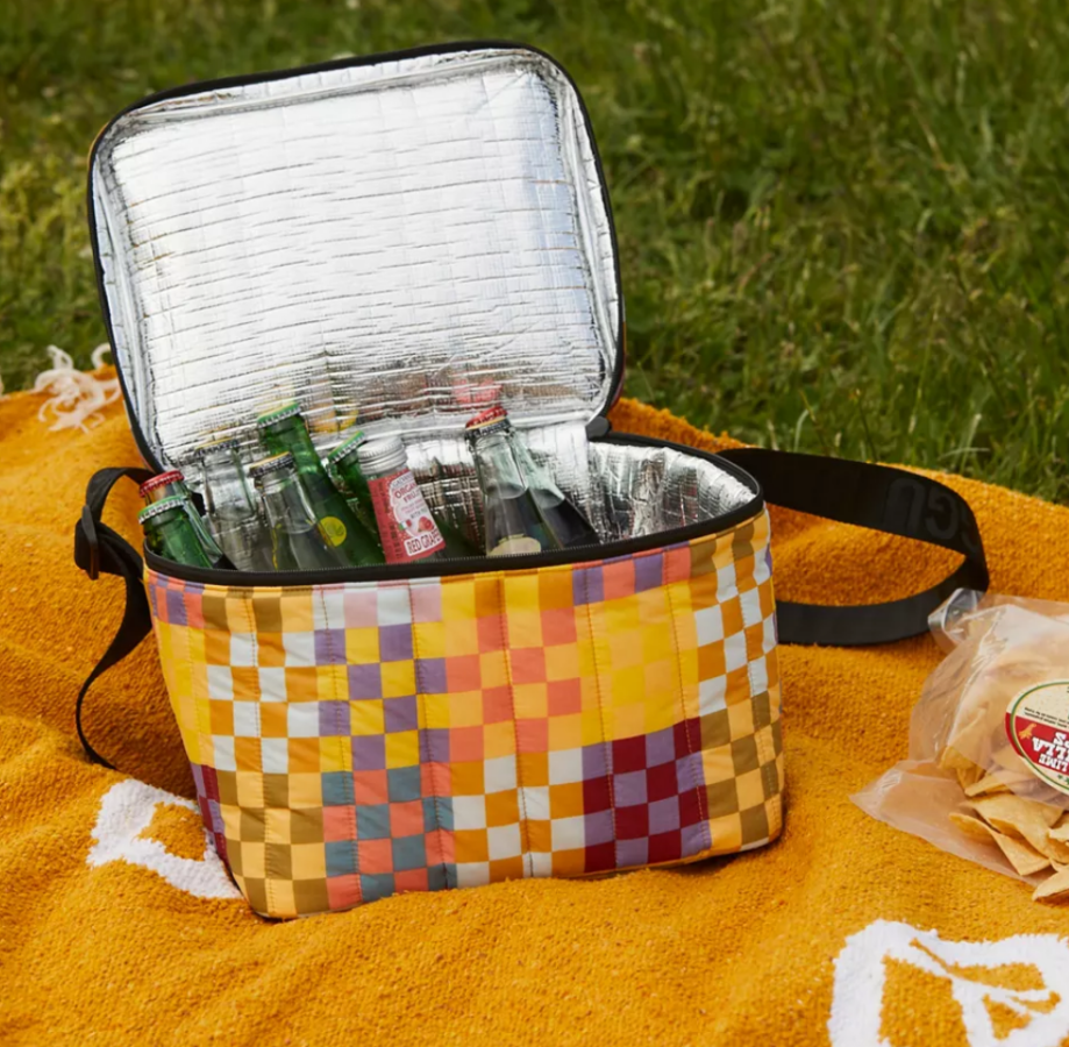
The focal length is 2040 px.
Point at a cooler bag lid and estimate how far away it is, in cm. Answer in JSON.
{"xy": [360, 249], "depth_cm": 121.1}
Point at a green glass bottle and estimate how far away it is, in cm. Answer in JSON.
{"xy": [319, 485], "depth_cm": 112.9}
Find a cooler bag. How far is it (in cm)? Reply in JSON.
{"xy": [411, 343], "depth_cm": 121.5}
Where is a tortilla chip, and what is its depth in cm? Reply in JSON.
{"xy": [1005, 845], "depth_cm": 104.4}
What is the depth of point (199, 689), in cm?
100.7
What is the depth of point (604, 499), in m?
1.196
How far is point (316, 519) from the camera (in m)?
1.117
